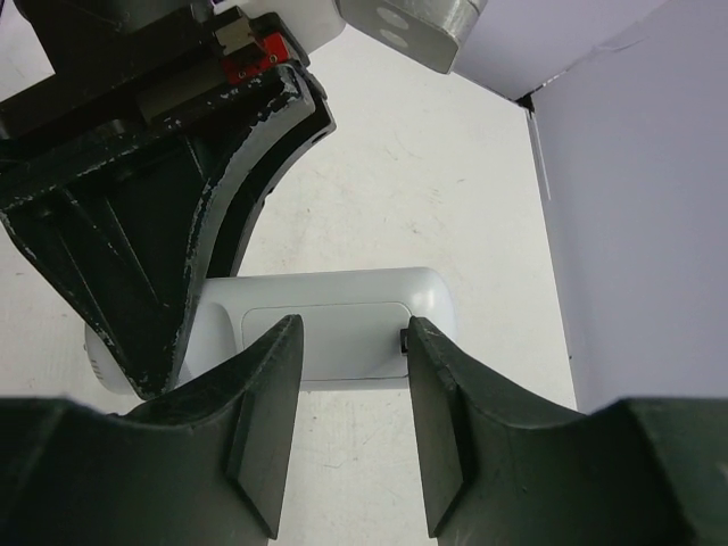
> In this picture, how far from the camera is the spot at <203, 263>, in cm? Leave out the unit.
14.7
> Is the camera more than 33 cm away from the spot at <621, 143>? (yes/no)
yes
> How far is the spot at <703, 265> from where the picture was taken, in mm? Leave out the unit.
559
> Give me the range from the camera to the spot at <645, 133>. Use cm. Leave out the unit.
64.2
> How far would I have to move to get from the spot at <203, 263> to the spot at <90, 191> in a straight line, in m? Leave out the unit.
0.040
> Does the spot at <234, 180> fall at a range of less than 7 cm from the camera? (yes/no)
no
